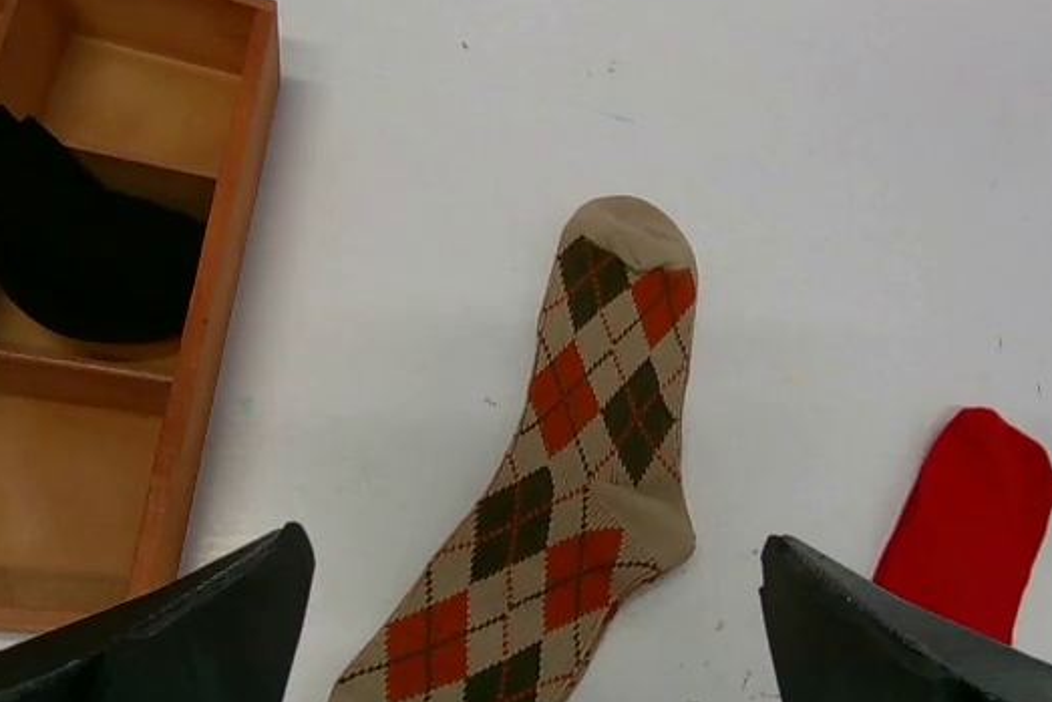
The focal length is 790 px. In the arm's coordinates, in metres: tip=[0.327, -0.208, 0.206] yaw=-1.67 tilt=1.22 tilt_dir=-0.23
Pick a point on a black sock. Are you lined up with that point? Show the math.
Black sock: at (65, 232)
Where the gripper would land if it went straight down: (399, 631)
Gap right in the image: about -0.137 m
Gap up in the image: about 0.134 m
Image right, in the arm's axes = (cos(yaw), sin(yaw)) = (cos(-1.67), sin(-1.67)) = (-0.099, -0.995)
Image up, in the arm's axes = (-sin(yaw), cos(yaw)) = (0.995, -0.099)
Move = gap right * image right + gap up * image up = -0.137 * (-0.099, -0.995) + 0.134 * (0.995, -0.099) = (0.147, 0.123) m
New position = tip + move = (0.327, -0.208) + (0.147, 0.123) = (0.474, -0.085) m
Distance to move = sqrt(0.147^2 + 0.123^2) = 0.192 m
Lined up (within 0.02 m)? 0.192 >= 0.02, so no
